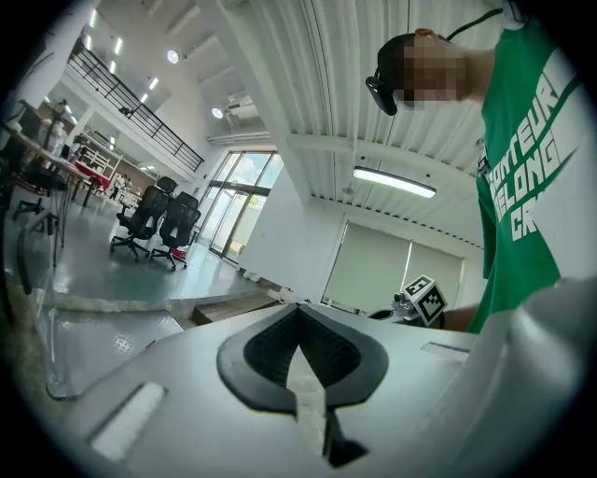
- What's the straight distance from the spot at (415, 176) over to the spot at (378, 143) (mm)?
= 817
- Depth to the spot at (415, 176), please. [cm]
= 167.8
